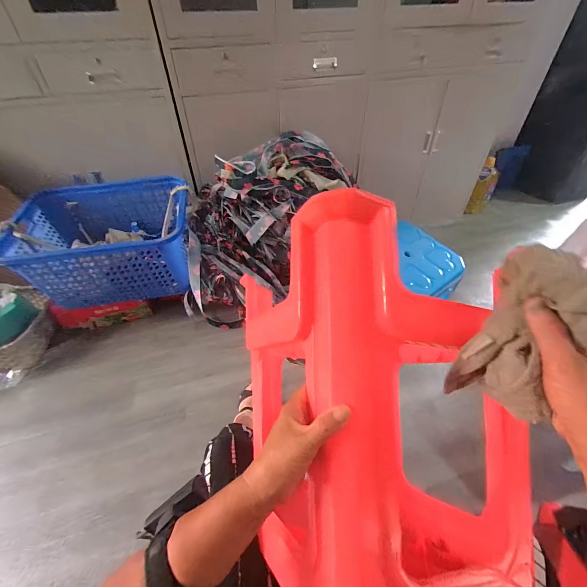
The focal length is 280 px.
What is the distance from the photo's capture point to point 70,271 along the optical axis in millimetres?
923

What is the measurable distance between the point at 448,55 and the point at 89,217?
70.69 inches

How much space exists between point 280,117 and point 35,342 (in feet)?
4.470

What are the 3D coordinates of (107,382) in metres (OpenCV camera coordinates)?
(-0.703, 0.332, 1.037)

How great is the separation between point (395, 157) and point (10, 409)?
2031mm

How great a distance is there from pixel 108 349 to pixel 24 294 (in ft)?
1.273

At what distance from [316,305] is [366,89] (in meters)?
1.379

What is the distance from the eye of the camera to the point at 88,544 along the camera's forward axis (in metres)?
0.762

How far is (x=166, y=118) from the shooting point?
4.551 ft

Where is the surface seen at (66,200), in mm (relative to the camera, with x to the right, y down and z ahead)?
(-930, -383, 1114)

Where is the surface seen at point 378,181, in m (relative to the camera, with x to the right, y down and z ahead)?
(0.470, -0.631, 1.590)

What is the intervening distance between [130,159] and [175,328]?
0.910 meters

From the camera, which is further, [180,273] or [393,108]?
[393,108]

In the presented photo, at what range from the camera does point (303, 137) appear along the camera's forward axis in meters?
1.193

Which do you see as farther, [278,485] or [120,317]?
[120,317]

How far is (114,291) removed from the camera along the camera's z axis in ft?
3.493

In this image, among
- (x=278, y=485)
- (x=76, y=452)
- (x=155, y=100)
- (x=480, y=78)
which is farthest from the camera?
(x=480, y=78)

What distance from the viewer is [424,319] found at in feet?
0.976

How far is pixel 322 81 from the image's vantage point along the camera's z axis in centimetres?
127.3

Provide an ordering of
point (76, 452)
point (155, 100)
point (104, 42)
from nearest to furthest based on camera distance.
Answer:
point (76, 452) → point (104, 42) → point (155, 100)

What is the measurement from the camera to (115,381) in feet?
3.364

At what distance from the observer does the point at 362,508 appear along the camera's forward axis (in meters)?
0.273

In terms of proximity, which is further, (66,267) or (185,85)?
(185,85)
